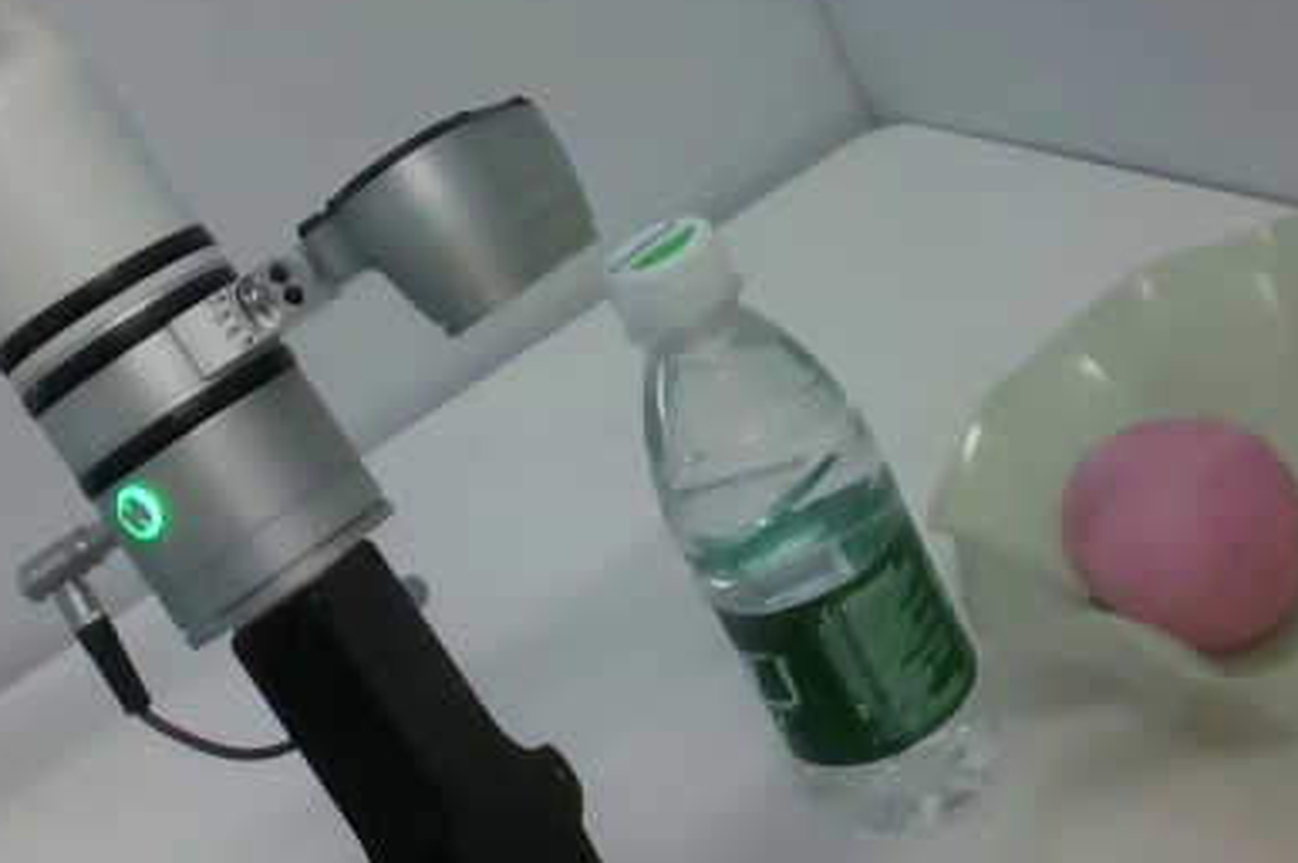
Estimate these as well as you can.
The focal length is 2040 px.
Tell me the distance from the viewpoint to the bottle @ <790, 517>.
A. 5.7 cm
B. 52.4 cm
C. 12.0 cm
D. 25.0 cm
B
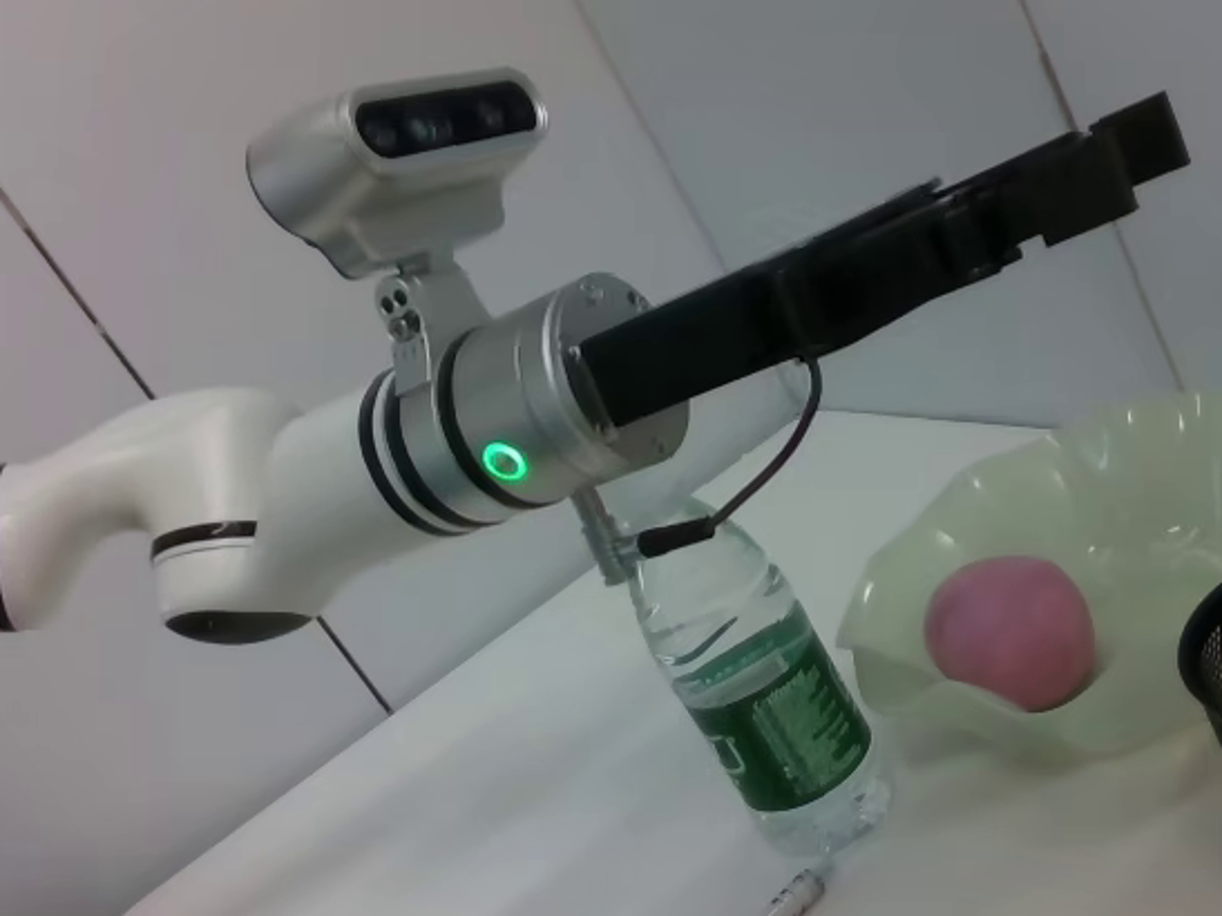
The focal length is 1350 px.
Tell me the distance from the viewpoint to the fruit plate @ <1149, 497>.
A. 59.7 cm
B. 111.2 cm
A
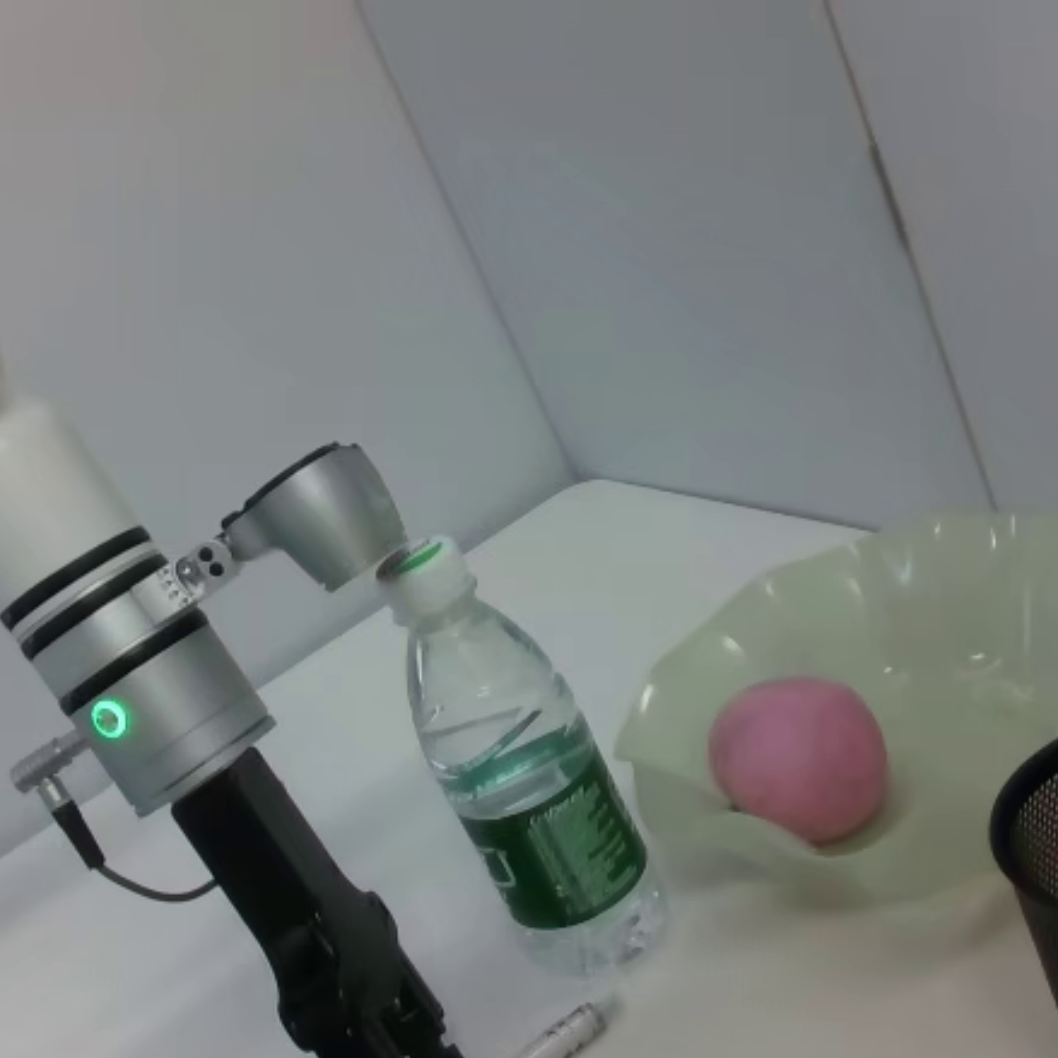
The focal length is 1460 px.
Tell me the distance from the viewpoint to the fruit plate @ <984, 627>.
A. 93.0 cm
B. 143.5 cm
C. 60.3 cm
C
